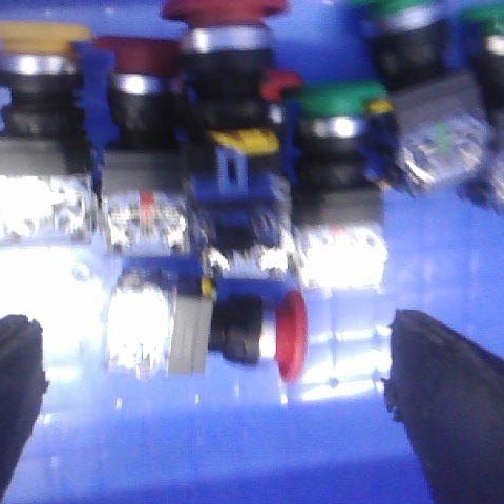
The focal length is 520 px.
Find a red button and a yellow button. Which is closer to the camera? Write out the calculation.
Red button: at (291, 334), depth ≈ 19.9 cm
Yellow button: at (34, 47), depth ≈ 16.0 cm
Compare the depths: 16.0 < 19.9
Closer to the camera: yellow button
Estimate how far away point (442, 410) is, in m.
0.09
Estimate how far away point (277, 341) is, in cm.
20.0
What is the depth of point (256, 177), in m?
0.15
